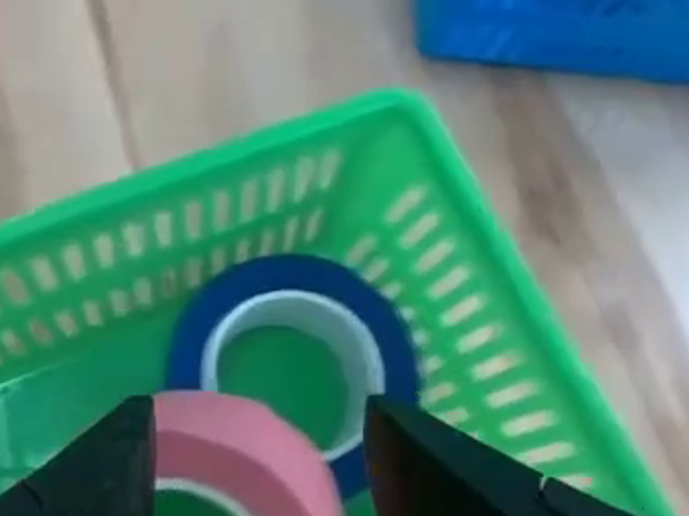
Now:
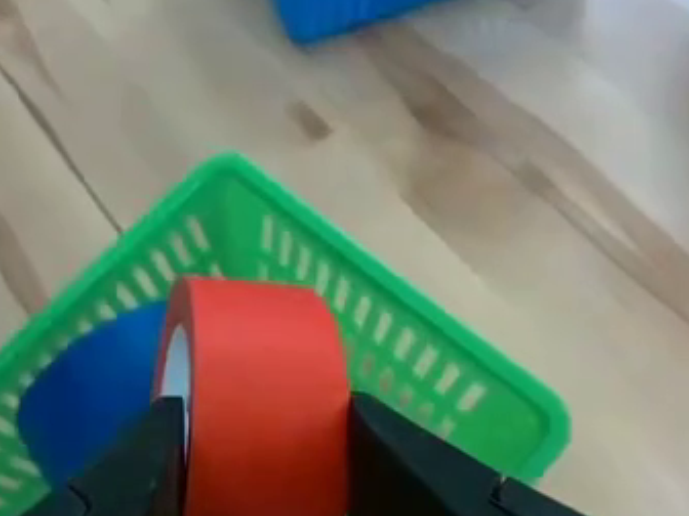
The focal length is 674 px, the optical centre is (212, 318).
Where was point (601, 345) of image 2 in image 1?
out of view
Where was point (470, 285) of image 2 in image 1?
hidden
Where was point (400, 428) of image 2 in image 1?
on the gripper
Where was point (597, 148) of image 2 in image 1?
out of view
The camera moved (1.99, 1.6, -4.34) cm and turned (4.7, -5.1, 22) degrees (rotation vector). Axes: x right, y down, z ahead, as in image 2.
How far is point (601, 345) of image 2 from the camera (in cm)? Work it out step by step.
Same point in image 1: out of view, so can't triangulate
Depth ≈ 20.4 cm
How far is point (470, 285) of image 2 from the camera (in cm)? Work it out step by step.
Same point in image 1: hidden, so can't triangulate
Depth ≈ 21.7 cm
